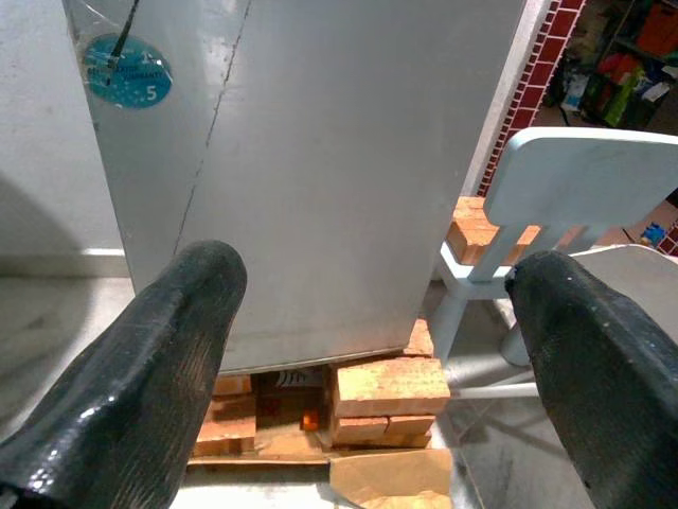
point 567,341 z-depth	8.0 centimetres.
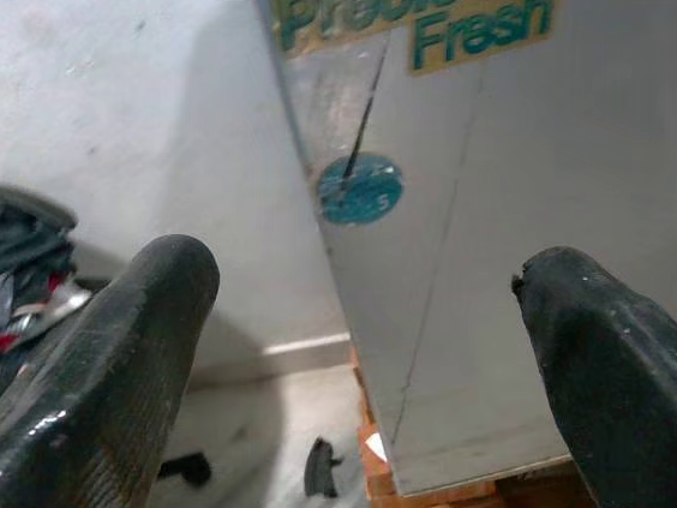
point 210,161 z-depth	91.1 centimetres.
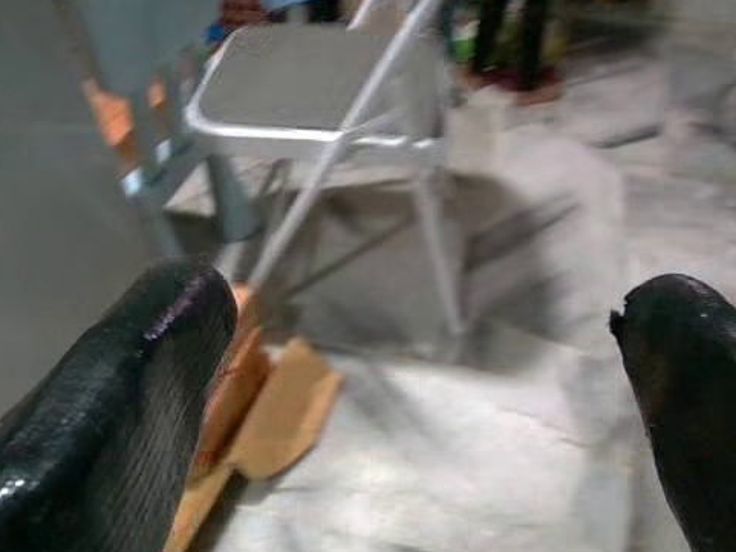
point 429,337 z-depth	108.8 centimetres.
